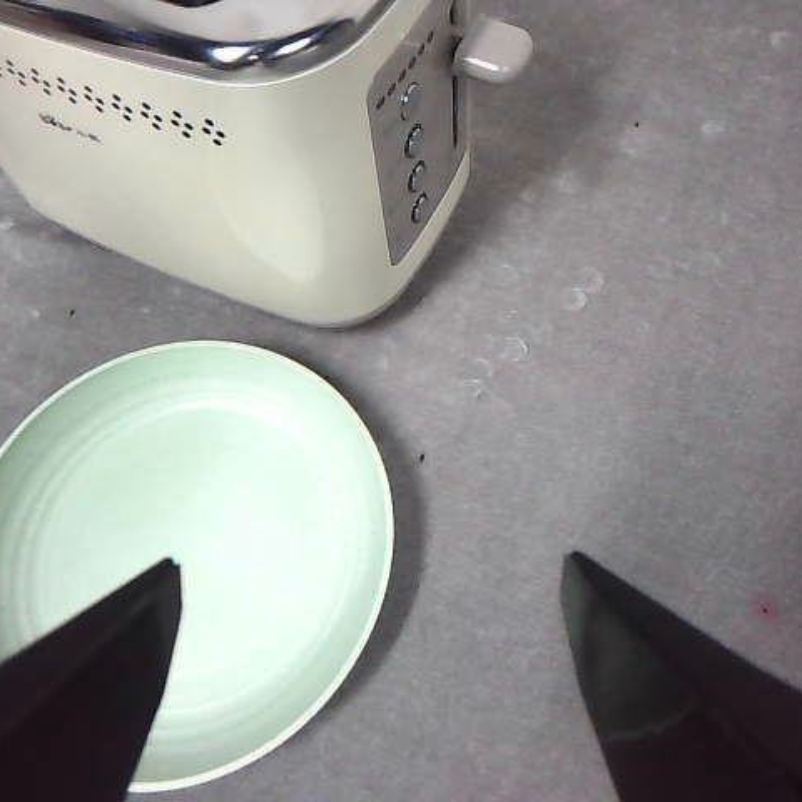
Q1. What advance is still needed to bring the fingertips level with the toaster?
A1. 18.3 centimetres

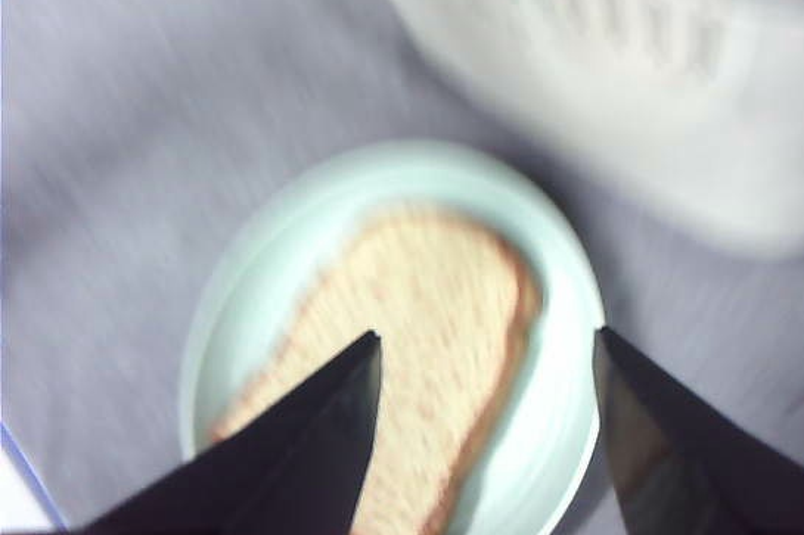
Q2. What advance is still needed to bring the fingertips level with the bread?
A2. 15.8 centimetres

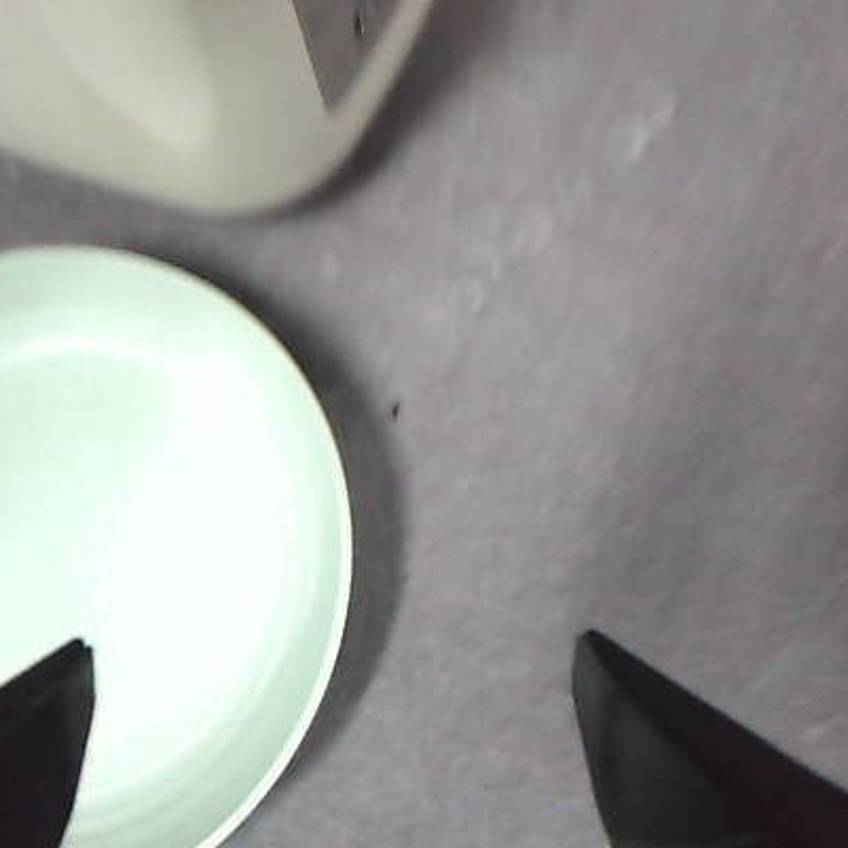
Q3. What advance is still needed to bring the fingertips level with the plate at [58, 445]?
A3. 18.8 centimetres

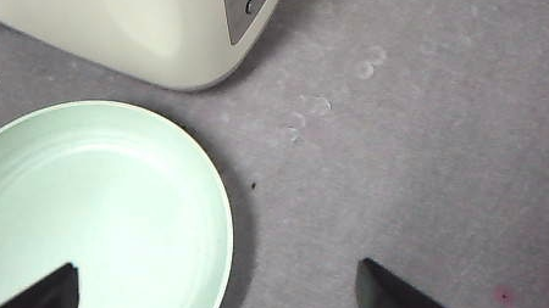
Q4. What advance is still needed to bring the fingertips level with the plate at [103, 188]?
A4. 23.2 centimetres

